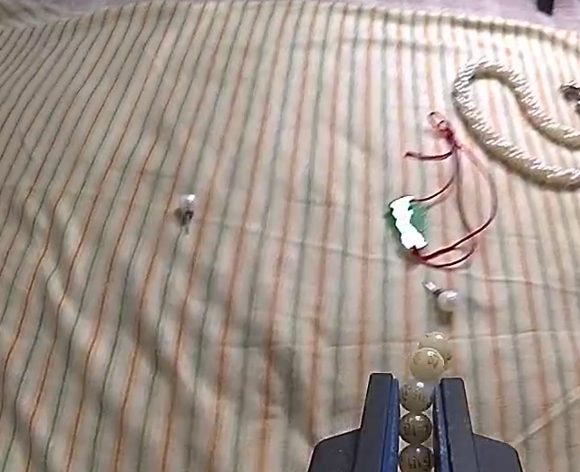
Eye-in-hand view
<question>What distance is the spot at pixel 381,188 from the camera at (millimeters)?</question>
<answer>270 mm</answer>
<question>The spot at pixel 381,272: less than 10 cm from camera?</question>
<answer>no</answer>
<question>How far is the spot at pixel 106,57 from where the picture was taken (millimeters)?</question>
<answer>320 mm</answer>
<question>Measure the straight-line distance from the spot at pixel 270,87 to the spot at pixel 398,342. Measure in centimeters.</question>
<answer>16.3 cm</answer>
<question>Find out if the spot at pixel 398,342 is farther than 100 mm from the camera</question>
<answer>yes</answer>
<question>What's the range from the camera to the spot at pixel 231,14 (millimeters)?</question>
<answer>349 mm</answer>
